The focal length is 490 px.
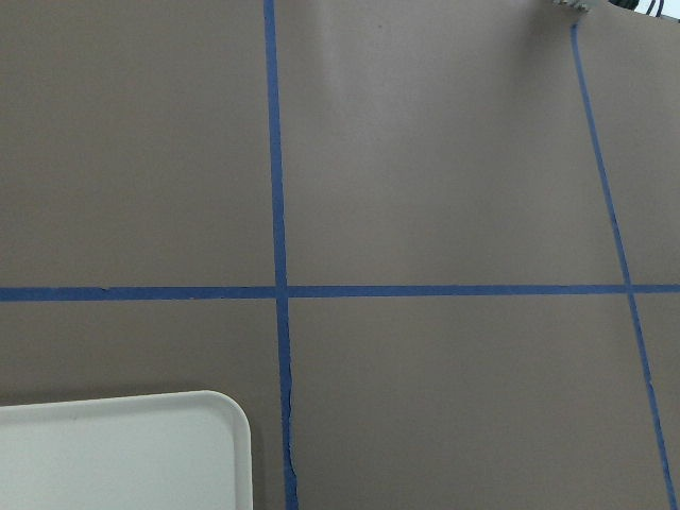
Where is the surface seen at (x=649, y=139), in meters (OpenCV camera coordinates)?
(0.398, -0.153, 0.634)

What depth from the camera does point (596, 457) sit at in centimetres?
48.2

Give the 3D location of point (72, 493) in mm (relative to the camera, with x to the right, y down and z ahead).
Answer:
(-178, 157, 327)

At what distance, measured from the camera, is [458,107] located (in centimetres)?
53.2

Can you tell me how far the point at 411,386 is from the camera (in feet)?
1.419

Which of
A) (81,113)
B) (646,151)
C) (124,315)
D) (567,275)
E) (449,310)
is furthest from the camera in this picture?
(646,151)

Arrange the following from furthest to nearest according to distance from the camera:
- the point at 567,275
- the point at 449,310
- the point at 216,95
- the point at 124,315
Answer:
the point at 567,275, the point at 449,310, the point at 216,95, the point at 124,315

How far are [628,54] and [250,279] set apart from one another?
0.605 metres

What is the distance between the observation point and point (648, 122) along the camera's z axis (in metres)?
0.642

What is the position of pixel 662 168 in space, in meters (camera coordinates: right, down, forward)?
(0.411, -0.114, 0.628)

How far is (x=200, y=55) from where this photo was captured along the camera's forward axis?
43.9 centimetres

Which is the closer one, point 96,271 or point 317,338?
point 96,271

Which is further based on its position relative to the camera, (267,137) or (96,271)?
(267,137)

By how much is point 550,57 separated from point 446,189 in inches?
10.03

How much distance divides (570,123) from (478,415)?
0.365m

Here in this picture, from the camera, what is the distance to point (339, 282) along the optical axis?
0.433m

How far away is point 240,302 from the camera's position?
0.398 meters

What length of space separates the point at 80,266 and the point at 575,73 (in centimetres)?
59.3

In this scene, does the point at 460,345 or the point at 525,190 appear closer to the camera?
the point at 460,345

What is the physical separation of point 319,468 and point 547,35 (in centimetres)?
56.7

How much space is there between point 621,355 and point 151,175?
49.9 centimetres

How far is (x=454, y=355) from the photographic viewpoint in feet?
1.493

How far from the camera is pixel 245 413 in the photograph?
37.9 centimetres
